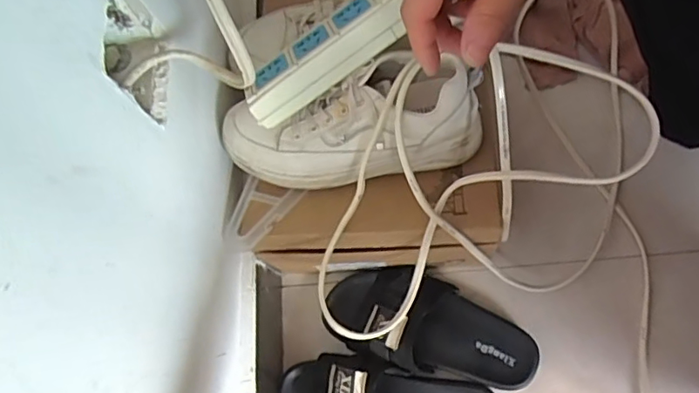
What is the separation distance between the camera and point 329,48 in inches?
18.05

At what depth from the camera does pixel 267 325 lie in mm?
625

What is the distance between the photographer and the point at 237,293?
573mm

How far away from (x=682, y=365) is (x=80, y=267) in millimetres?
620

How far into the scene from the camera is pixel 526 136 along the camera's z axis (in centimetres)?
69.7

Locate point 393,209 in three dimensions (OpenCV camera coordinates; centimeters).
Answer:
(4.3, 1.3, 53.2)

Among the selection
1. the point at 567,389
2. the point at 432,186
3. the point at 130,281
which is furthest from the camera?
the point at 567,389

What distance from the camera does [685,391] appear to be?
1.932 ft

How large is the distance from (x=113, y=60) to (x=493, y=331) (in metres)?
0.47

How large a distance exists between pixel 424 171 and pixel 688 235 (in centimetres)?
35.5

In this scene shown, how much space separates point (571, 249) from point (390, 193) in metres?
0.26

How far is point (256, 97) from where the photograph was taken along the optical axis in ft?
1.54

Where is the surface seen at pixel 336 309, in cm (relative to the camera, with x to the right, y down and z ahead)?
(-1.4, 13.2, 63.9)

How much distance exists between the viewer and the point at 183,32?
0.49 m

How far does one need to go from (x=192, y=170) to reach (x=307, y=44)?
0.492ft

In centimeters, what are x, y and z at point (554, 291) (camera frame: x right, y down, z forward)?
(24.1, 11.2, 62.3)

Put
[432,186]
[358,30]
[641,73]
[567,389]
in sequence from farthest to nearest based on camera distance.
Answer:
[641,73] > [567,389] > [432,186] > [358,30]

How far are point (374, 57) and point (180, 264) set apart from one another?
0.777 ft

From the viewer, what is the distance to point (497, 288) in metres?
0.64

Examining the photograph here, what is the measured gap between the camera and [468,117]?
1.567 feet

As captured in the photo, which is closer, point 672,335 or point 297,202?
point 297,202

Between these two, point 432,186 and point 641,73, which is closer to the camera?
point 432,186

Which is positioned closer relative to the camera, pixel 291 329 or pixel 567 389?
pixel 567 389
